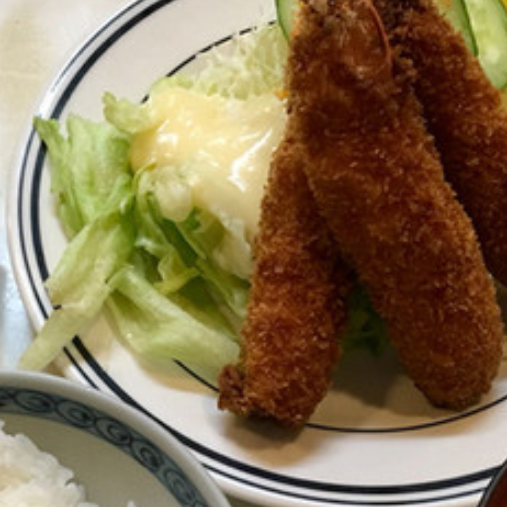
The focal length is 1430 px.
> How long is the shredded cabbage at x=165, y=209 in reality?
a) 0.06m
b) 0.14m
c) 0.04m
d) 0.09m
b
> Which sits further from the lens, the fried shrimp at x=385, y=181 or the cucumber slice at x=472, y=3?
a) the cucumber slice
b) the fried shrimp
a
